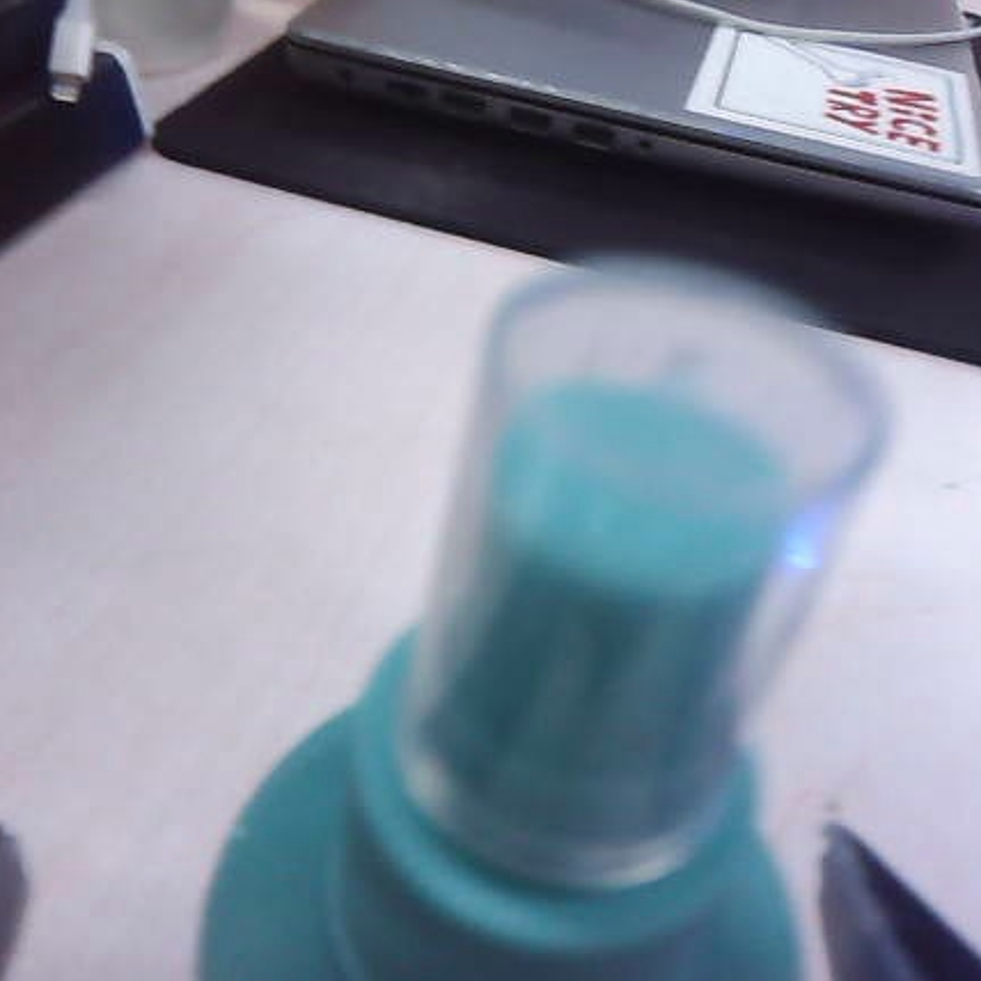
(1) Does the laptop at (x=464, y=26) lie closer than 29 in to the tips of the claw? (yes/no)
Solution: Yes
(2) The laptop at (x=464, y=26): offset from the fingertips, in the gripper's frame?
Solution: Left: 0.4 in, up: 1.3 in and forward: 11.8 in
